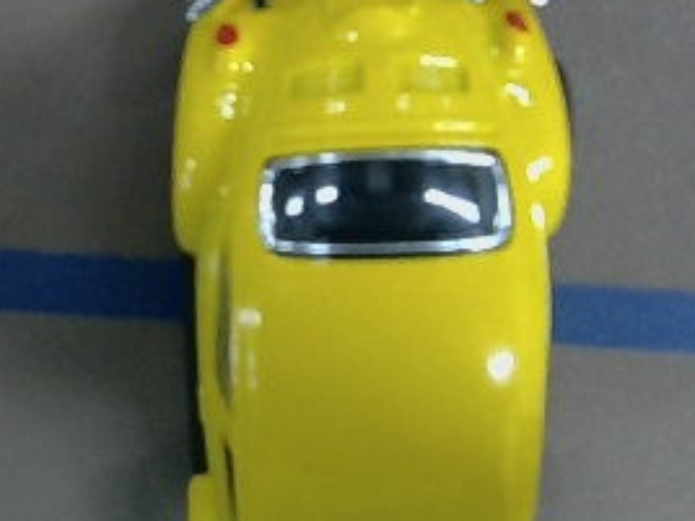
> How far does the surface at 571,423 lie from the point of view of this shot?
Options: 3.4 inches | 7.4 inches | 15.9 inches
7.4 inches
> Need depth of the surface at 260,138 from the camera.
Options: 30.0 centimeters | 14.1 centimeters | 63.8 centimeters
14.1 centimeters
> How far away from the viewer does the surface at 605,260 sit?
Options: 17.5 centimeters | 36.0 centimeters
17.5 centimeters
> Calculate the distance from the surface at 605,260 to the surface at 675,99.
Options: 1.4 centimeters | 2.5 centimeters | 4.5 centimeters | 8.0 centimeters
2.5 centimeters
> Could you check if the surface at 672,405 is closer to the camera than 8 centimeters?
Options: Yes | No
No
